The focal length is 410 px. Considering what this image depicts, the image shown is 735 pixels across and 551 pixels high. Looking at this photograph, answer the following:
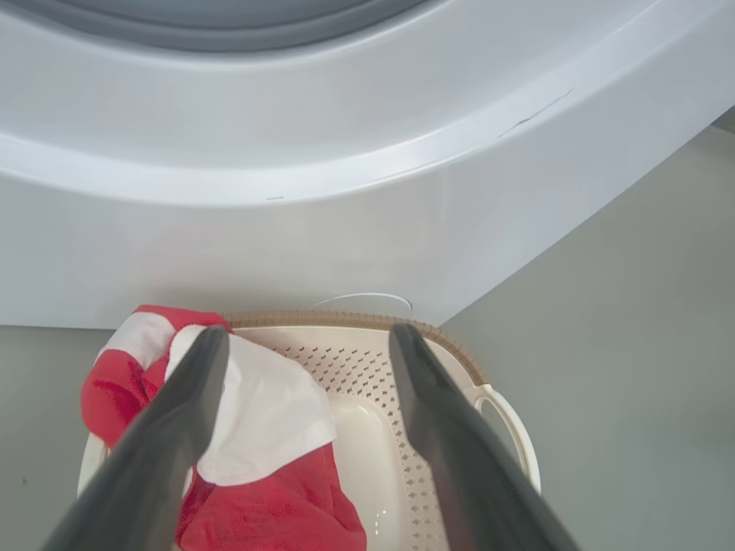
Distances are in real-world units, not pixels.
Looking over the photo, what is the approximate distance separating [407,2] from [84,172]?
0.185m

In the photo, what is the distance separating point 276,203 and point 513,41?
0.470ft

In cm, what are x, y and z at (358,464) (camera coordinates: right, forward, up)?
(-0.9, 40.0, -18.4)

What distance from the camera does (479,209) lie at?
28.0cm

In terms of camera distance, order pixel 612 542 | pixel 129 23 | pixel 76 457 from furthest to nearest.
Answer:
1. pixel 612 542
2. pixel 76 457
3. pixel 129 23

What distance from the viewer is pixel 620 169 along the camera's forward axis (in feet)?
0.873

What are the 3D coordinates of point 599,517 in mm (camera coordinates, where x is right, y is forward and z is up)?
(269, 508, -283)

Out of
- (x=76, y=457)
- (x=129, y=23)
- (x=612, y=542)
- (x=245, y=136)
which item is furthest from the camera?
(x=612, y=542)

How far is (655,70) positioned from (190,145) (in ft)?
0.756

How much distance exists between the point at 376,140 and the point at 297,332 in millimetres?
166

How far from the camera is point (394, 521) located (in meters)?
0.368

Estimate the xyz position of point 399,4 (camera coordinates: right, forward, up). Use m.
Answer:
(0.014, 0.170, 0.114)

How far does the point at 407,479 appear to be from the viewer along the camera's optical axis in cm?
37.1

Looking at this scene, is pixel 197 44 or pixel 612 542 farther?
pixel 612 542

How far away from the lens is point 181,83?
17.9cm

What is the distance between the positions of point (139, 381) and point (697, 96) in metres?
0.339

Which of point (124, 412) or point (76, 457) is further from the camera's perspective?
point (76, 457)

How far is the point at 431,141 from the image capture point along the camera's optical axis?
228 millimetres

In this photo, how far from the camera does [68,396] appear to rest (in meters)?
0.331

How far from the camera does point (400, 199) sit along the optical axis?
0.254 meters

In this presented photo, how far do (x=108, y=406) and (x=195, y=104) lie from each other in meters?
0.178

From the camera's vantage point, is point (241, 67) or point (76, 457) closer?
point (241, 67)

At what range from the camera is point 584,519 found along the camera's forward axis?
19.55 inches
